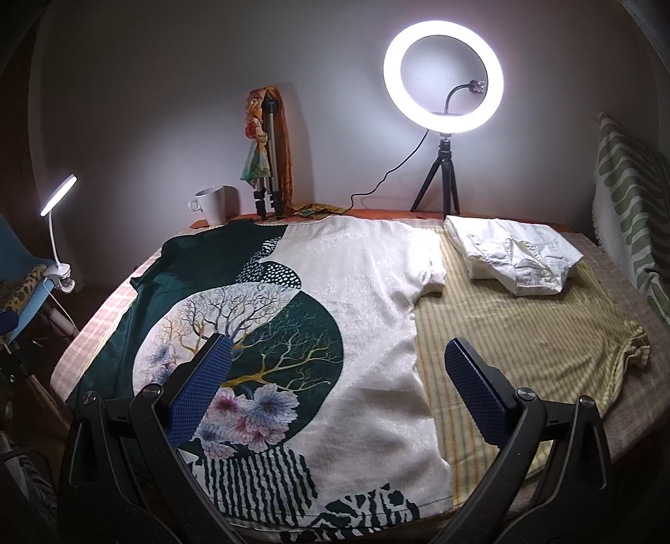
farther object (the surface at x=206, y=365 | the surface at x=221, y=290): the surface at x=221, y=290
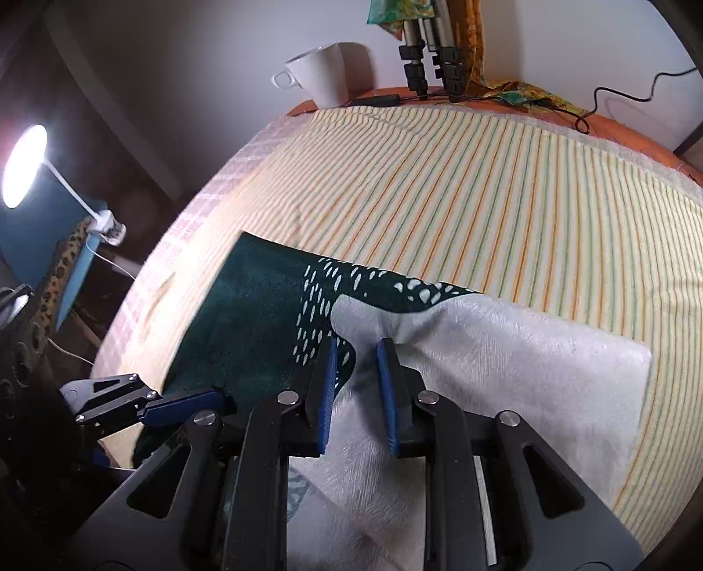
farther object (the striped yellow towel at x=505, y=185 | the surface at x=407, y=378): the striped yellow towel at x=505, y=185
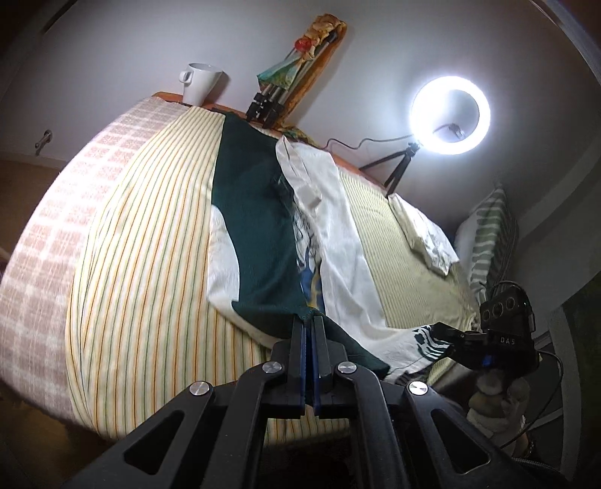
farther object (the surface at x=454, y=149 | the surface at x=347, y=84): the surface at x=454, y=149
